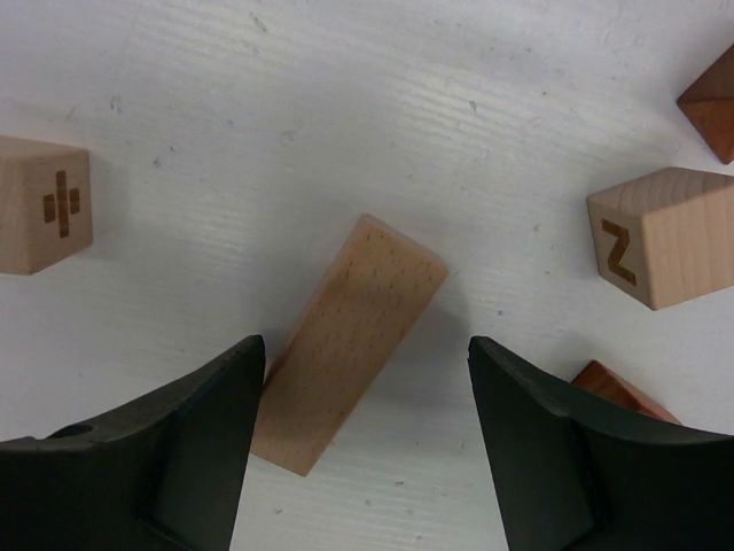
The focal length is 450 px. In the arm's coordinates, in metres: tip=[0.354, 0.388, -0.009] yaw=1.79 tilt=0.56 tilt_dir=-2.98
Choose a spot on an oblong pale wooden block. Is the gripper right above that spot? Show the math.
Oblong pale wooden block: pixel (344, 362)
Spot straight below the gripper: (372, 337)
Offset right in the picture ≈ -0.010 m
Offset up in the picture ≈ -0.006 m
Picture right, in the arm's axes = (cos(yaw), sin(yaw)) = (cos(1.79), sin(1.79)) = (-0.217, 0.976)
Picture up, in the arm's axes = (-sin(yaw), cos(yaw)) = (-0.976, -0.217)
Move = offset right * picture right + offset up * picture up = -0.010 * (-0.217, 0.976) + (-0.006) * (-0.976, -0.217) = (0.008, -0.008) m
Target = tip + move = (0.354, 0.388) + (0.008, -0.008) = (0.362, 0.380) m
Distance to move = sqrt(0.008^2 + (-0.008)^2) = 0.011 m
Lined up (within 0.02 m)? 0.011 < 0.02, so yes
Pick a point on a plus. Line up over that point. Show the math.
Plus: pixel (46, 204)
Spot straight below the gripper: (372, 337)
Offset right in the picture ≈ -0.089 m
Offset up in the picture ≈ 0.046 m
Picture right, in the arm's axes = (cos(yaw), sin(yaw)) = (cos(1.79), sin(1.79)) = (-0.217, 0.976)
Picture up, in the arm's axes = (-sin(yaw), cos(yaw)) = (-0.976, -0.217)
Move = offset right * picture right + offset up * picture up = -0.089 * (-0.217, 0.976) + 0.046 * (-0.976, -0.217) = (-0.026, -0.097) m
Target = tip + move = (0.354, 0.388) + (-0.026, -0.097) = (0.328, 0.291) m
Distance to move = sqrt((-0.026)^2 + (-0.097)^2) = 0.100 m
Lined up before the move (within 0.02 m)? 0.100 >= 0.02, so no
